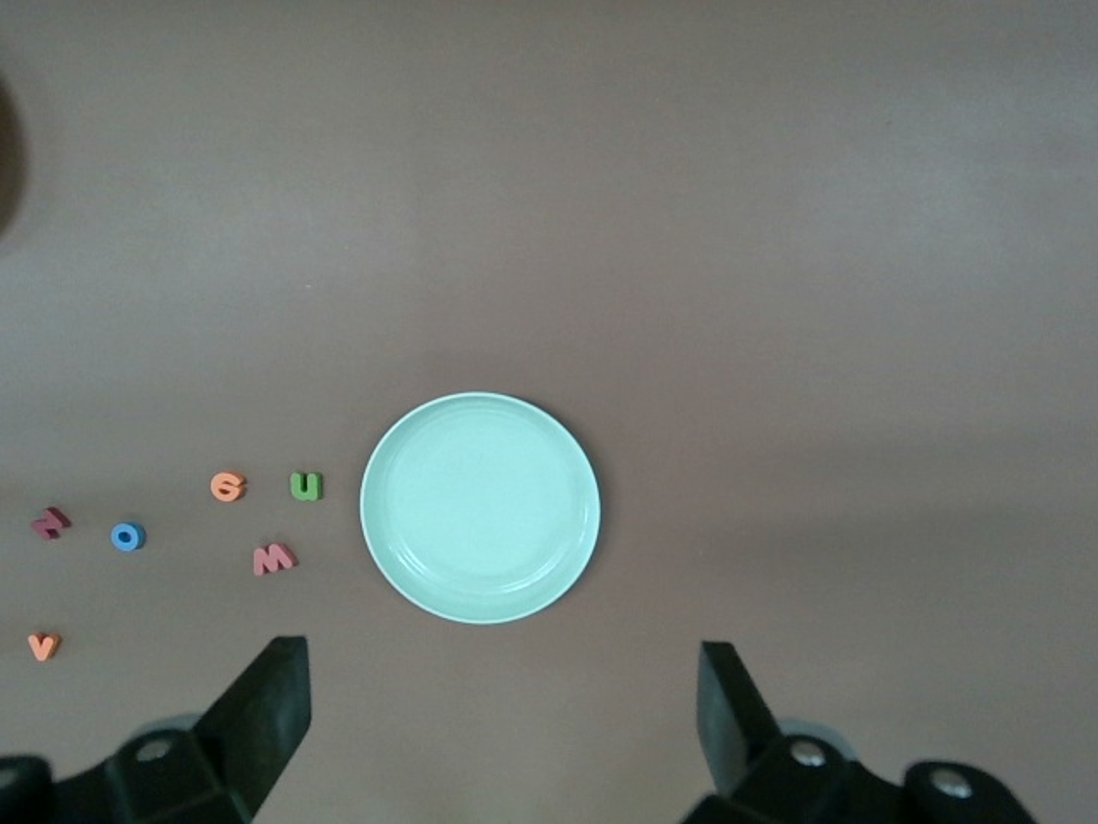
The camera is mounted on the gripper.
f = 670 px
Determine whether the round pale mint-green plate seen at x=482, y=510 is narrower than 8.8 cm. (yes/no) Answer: No.
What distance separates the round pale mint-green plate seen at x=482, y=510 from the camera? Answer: The camera is 567 mm from the round pale mint-green plate seen at x=482, y=510.
